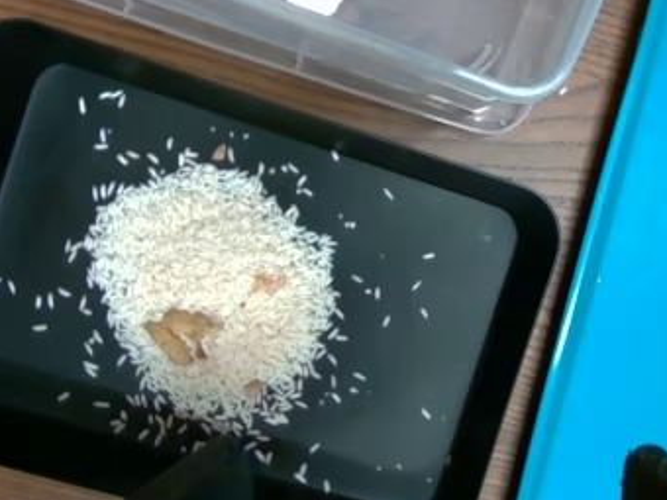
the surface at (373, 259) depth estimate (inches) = 13
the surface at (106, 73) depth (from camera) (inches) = 13
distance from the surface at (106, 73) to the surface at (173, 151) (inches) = 2
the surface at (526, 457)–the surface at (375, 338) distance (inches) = 4
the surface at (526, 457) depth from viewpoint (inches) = 12
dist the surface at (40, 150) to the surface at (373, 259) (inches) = 7
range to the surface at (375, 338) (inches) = 13
